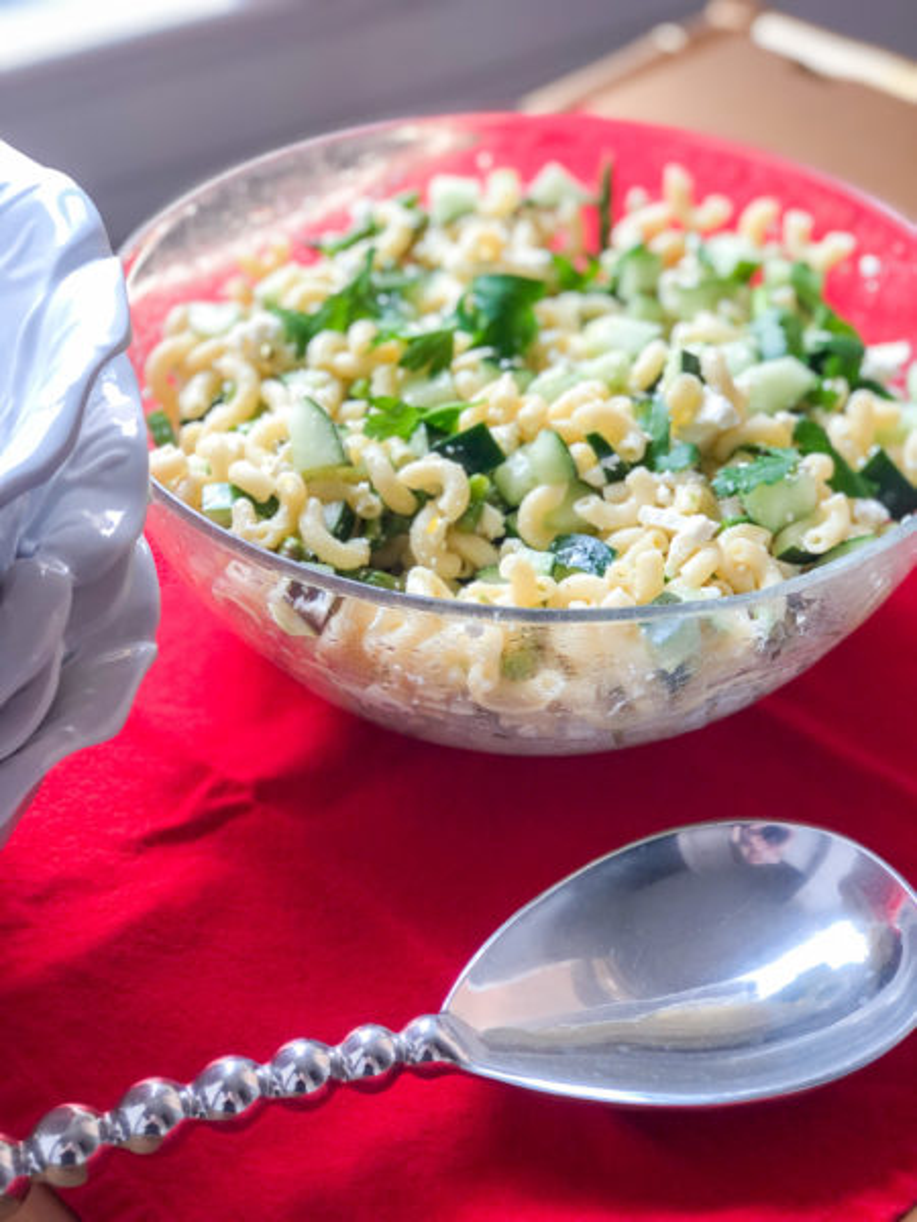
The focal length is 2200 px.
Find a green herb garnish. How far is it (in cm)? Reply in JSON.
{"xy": [502, 312], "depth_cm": 65.5}
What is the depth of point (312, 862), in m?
0.576
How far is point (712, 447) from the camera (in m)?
0.620
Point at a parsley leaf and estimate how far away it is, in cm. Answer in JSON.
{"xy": [343, 306], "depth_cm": 65.9}
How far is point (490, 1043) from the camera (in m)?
0.525
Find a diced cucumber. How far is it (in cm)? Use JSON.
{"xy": [775, 383], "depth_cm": 63.8}
